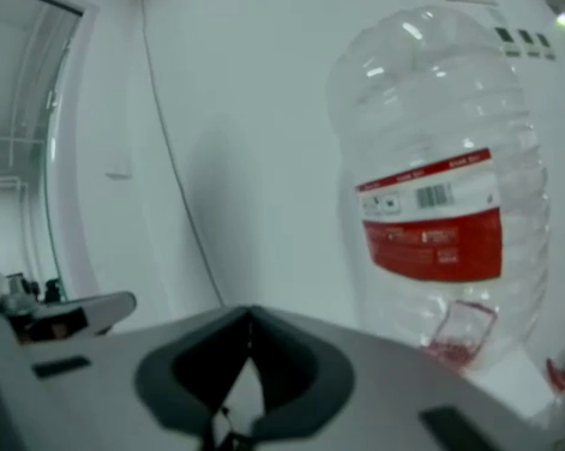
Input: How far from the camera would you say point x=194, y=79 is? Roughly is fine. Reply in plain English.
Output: From the viewpoint of this photo, point x=194, y=79 is 16 in away.
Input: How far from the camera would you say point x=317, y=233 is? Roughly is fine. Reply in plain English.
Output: From the viewpoint of this photo, point x=317, y=233 is 16 in away.
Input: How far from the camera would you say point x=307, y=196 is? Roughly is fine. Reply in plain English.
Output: From the viewpoint of this photo, point x=307, y=196 is 15 in away.
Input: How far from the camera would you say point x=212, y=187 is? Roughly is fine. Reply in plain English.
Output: From the viewpoint of this photo, point x=212, y=187 is 17 in away.
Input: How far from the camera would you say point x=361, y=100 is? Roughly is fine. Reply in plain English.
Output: From the viewpoint of this photo, point x=361, y=100 is 8 in away.
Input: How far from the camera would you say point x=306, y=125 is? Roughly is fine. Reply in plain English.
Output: From the viewpoint of this photo, point x=306, y=125 is 14 in away.
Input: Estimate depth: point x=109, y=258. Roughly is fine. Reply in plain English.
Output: Looking through the camera, point x=109, y=258 is about 15 in away.
